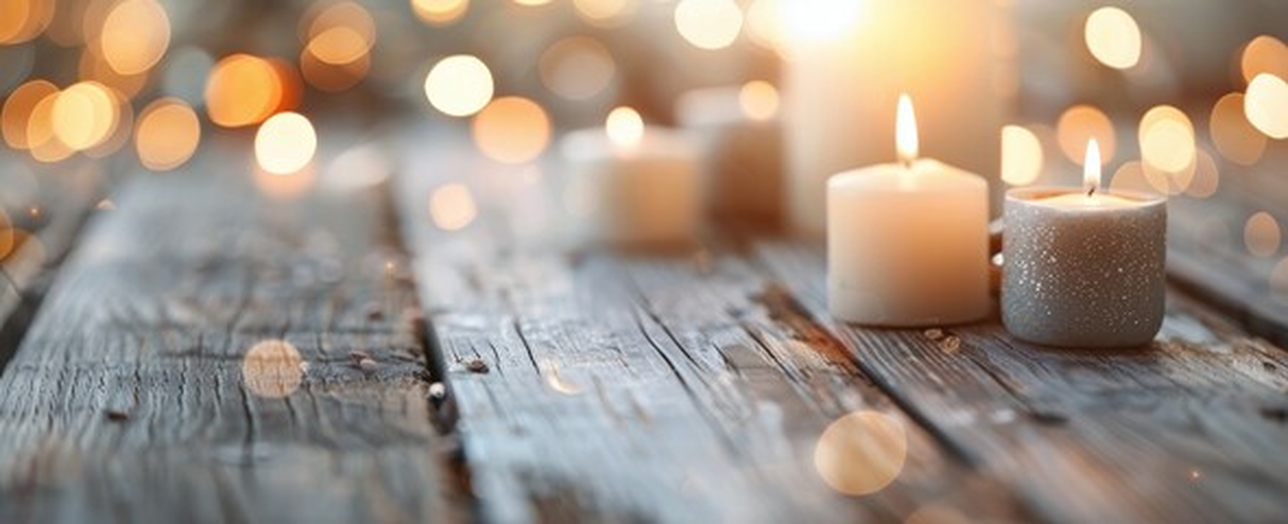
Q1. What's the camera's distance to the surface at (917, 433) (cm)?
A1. Around 77.7 centimetres.

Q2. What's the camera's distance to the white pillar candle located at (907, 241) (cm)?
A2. Around 91.4 centimetres.

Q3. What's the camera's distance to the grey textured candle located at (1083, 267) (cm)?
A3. Around 85.9 centimetres.

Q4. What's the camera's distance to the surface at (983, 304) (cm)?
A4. Around 91.7 centimetres.

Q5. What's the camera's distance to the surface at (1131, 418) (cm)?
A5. Around 78.3 centimetres.

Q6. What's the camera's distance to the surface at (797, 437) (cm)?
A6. Around 77.4 centimetres.

